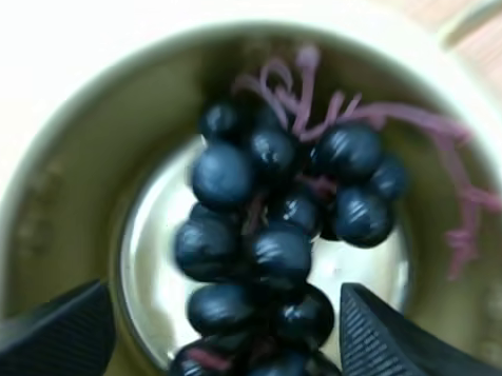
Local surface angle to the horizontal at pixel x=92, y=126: 79 degrees
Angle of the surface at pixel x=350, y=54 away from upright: 20 degrees
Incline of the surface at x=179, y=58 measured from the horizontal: 78 degrees
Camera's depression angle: 83 degrees
